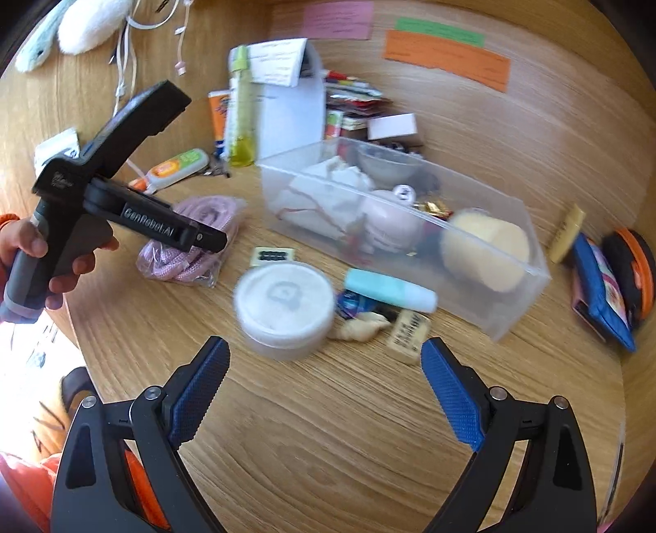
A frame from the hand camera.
The depth of the spot at (511, 366) is 15.4 centimetres.
Relative to the camera, the spot at (152, 161) is deeper than the spot at (472, 402) by 26.7 centimetres.
The distance of the spot at (160, 249) from the spot at (486, 293) is about 26.2 centimetres.
The distance between the lens and the spot at (145, 124) is 11.0 centimetres.
Relative to the camera, the spot at (486, 293) sits at a depth of 16.0 centimetres.
From where the picture was taken, the spot at (193, 130) is about 36.3 centimetres away.
